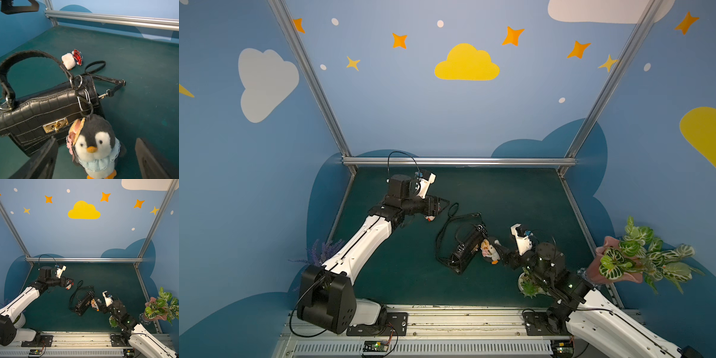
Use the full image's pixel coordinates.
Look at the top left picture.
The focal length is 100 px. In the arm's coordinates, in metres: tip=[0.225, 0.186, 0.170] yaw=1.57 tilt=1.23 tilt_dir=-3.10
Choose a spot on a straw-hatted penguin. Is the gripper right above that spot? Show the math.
Straw-hatted penguin: at (96, 150)
Going straight down, the gripper lands at: (100, 166)
Offset right in the image ≈ -0.003 m
Offset up in the image ≈ 0.013 m
Image right, in the arm's axes = (cos(yaw), sin(yaw)) = (cos(1.57), sin(1.57)) = (0.001, 1.000)
Image up, in the arm's axes = (-sin(yaw), cos(yaw)) = (-1.000, 0.001)
Move = offset right * image right + offset up * image up = -0.003 * (0.001, 1.000) + 0.013 * (-1.000, 0.001) = (-0.013, -0.003) m
Goal = tip + move = (0.225, 0.186) + (-0.013, -0.003) = (0.212, 0.183) m
Length of the move = sqrt((-0.013)^2 + (-0.003)^2) = 0.013 m
Lined up (within 0.02 m)? 0.013 < 0.02, so yes
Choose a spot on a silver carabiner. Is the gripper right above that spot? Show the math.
Silver carabiner: at (84, 102)
Going straight down, the gripper lands at: (100, 166)
Offset right in the image ≈ -0.020 m
Offset up in the image ≈ 0.076 m
Image right, in the arm's axes = (cos(yaw), sin(yaw)) = (cos(1.57), sin(1.57)) = (0.001, 1.000)
Image up, in the arm's axes = (-sin(yaw), cos(yaw)) = (-1.000, 0.001)
Move = offset right * image right + offset up * image up = -0.020 * (0.001, 1.000) + 0.076 * (-1.000, 0.001) = (-0.076, -0.020) m
Goal = tip + move = (0.225, 0.186) + (-0.076, -0.020) = (0.149, 0.166) m
Length of the move = sqrt((-0.076)^2 + (-0.020)^2) = 0.079 m
Lined up (within 0.02 m)? 0.079 >= 0.02, so no
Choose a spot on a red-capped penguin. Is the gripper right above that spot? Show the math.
Red-capped penguin: at (68, 60)
Going straight down, the gripper lands at: (100, 166)
Offset right in the image ≈ -0.116 m
Offset up in the image ≈ 0.333 m
Image right, in the arm's axes = (cos(yaw), sin(yaw)) = (cos(1.57), sin(1.57)) = (0.001, 1.000)
Image up, in the arm's axes = (-sin(yaw), cos(yaw)) = (-1.000, 0.001)
Move = offset right * image right + offset up * image up = -0.116 * (0.001, 1.000) + 0.333 * (-1.000, 0.001) = (-0.333, -0.116) m
Goal = tip + move = (0.225, 0.186) + (-0.333, -0.116) = (-0.108, 0.070) m
Length of the move = sqrt((-0.333)^2 + (-0.116)^2) = 0.353 m
Lined up (within 0.02 m)? 0.353 >= 0.02, so no
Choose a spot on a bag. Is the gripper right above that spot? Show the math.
Bag: at (36, 115)
Going straight down, the gripper lands at: (100, 166)
Offset right in the image ≈ -0.102 m
Offset up in the image ≈ 0.061 m
Image right, in the arm's axes = (cos(yaw), sin(yaw)) = (cos(1.57), sin(1.57)) = (0.001, 1.000)
Image up, in the arm's axes = (-sin(yaw), cos(yaw)) = (-1.000, 0.001)
Move = offset right * image right + offset up * image up = -0.102 * (0.001, 1.000) + 0.061 * (-1.000, 0.001) = (-0.061, -0.102) m
Goal = tip + move = (0.225, 0.186) + (-0.061, -0.102) = (0.164, 0.084) m
Length of the move = sqrt((-0.061)^2 + (-0.102)^2) = 0.119 m
Lined up (within 0.02 m)? 0.119 >= 0.02, so no
